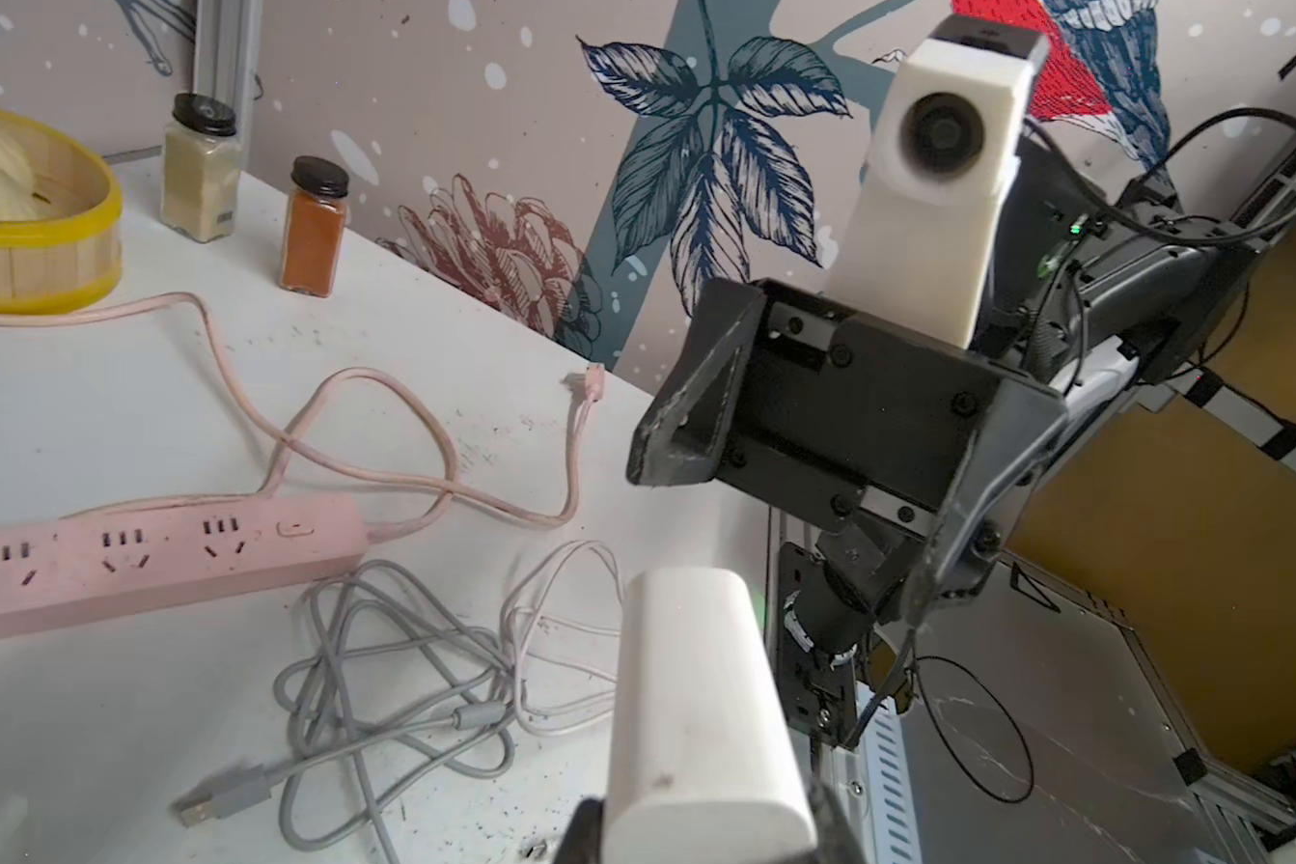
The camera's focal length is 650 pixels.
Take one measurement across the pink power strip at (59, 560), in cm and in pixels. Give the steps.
Real span ≈ 4.9 cm
Edges: (53, 521), (69, 626)
Span in the image = √((69 - 53)² + (626 - 521)²) = 106 px
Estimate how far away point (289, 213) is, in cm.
55.8
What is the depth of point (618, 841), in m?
0.076
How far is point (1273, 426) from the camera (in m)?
0.695
